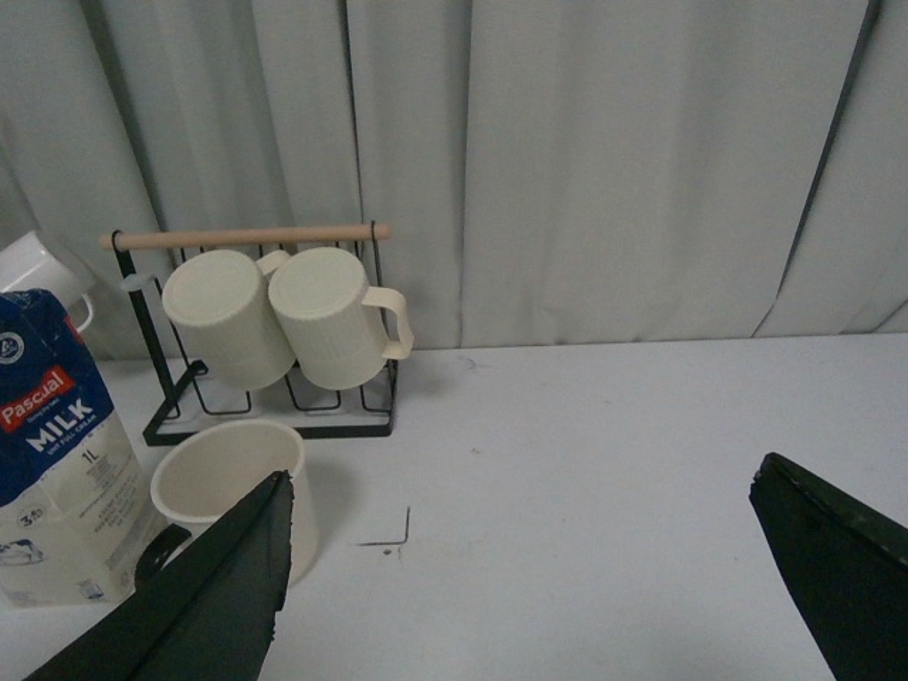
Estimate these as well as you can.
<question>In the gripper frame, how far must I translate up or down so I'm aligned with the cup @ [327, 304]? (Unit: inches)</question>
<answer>The gripper's vertical error to the cup @ [327, 304], expressed in its own frame, is 4.2 in down.</answer>
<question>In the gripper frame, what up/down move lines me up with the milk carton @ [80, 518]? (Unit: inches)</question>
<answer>The TCP, moving up or down in the end effector's frame to center on the milk carton @ [80, 518], needs to go 7.0 in down.</answer>
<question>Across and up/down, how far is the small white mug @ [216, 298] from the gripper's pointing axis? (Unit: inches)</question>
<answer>You'd move 7.1 in to the left and 4.0 in down.</answer>
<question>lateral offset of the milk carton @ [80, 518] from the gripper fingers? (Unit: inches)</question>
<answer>8.8 in to the left.</answer>
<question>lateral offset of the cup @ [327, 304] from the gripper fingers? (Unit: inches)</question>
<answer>3.9 in to the left.</answer>
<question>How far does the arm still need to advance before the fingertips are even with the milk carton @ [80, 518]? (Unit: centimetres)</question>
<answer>15.4 cm along the approach axis.</answer>
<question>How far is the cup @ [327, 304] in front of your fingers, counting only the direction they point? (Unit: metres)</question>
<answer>0.288 m or so.</answer>
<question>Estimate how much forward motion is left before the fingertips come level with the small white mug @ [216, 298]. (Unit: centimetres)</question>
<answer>Roughly 29.1 cm.</answer>
